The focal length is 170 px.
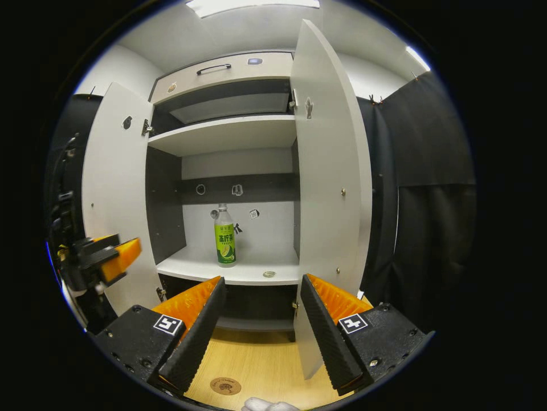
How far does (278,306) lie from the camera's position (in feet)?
1.595

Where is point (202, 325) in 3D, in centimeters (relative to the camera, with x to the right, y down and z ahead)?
(-4.0, 7.9, 7.0)

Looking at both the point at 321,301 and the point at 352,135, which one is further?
the point at 352,135

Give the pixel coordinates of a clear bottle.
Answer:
(225,238)

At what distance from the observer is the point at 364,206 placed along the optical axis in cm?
13.7

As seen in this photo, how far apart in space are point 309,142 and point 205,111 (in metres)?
0.503

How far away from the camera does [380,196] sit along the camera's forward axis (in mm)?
1001

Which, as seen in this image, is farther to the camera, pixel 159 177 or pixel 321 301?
pixel 159 177

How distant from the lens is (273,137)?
503mm

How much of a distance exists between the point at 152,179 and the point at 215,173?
0.257 m

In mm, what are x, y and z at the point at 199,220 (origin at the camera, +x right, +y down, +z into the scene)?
(-300, 63, 653)

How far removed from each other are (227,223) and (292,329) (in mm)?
425

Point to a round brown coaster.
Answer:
(226, 385)

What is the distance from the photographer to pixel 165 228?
516mm

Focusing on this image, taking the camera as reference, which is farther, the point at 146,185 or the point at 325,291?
the point at 146,185

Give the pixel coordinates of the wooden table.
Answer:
[247, 359]

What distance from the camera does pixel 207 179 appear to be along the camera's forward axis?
64.2 centimetres

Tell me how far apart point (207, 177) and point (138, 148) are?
1.060 ft

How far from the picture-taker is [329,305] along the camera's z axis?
91mm

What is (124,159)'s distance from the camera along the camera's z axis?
12.18 inches
